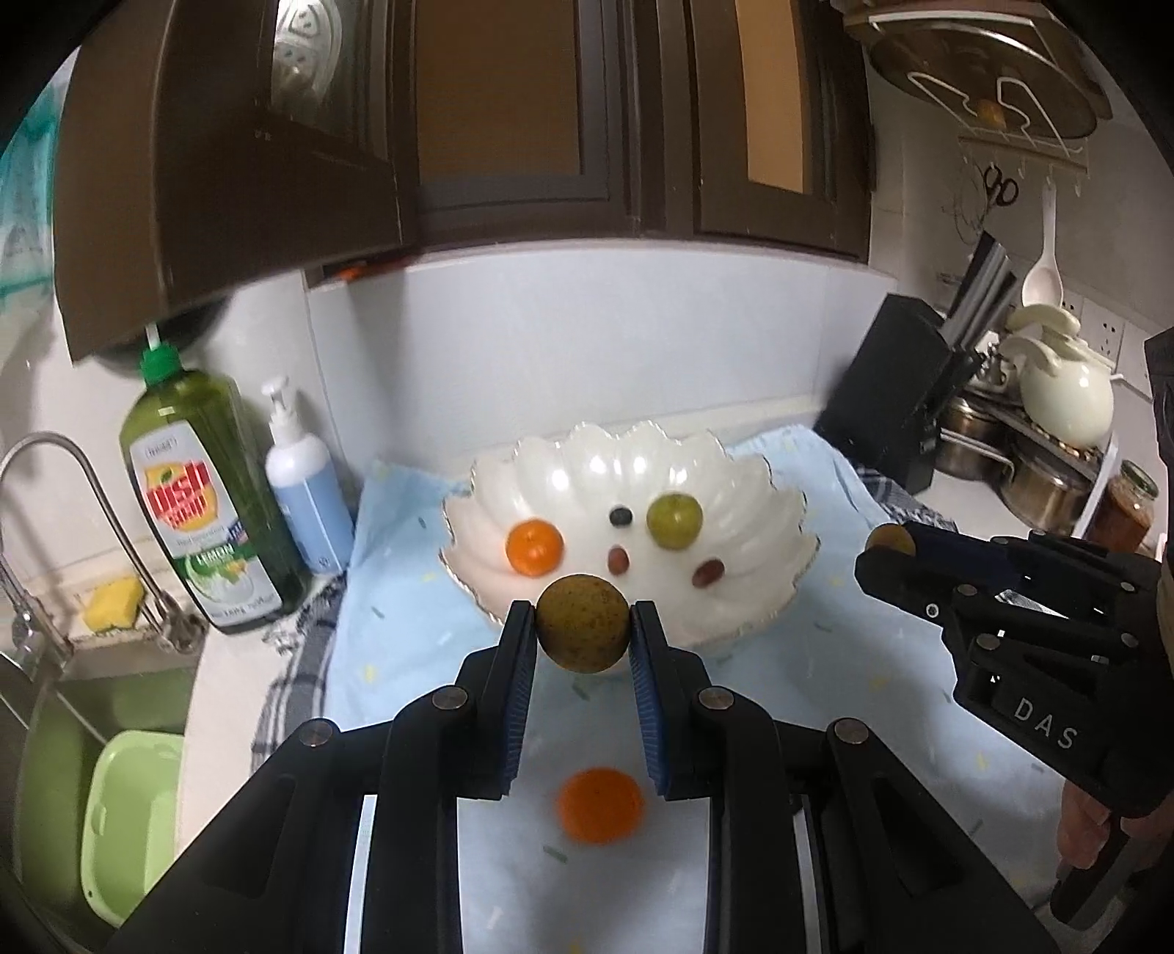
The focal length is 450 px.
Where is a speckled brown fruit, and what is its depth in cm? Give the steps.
Pixel: (580, 614)
Opposite edges: (582, 574), (582, 673)
Size in the image = 673 − 574 = 99 px
Real size ≈ 2.7 cm
Distance from the camera = focal length × real size / size in the image = 450 × 2.7 / 99 = 12.3 cm
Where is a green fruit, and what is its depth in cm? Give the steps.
Pixel: (674, 514)
Opposite edges: (674, 493), (674, 550)
Size in the image = 550 − 493 = 57 px
Real size ≈ 4.7 cm
Distance from the camera = focal length × real size / size in the image = 450 × 4.7 / 57 = 37.1 cm
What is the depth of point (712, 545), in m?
0.38
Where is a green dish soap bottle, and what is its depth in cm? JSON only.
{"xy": [205, 498], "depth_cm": 24.5}
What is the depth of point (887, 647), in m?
0.28
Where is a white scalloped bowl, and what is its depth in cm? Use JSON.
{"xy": [569, 481], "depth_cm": 43.8}
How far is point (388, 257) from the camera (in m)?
0.34
